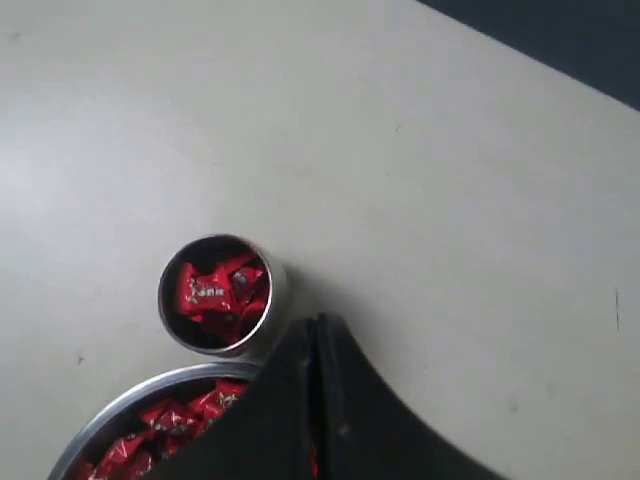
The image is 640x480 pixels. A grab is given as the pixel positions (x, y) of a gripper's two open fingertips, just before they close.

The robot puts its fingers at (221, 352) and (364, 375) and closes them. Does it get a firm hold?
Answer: No

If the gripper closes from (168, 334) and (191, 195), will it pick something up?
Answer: No

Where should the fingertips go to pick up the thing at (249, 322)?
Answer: [[210, 368], [252, 229]]

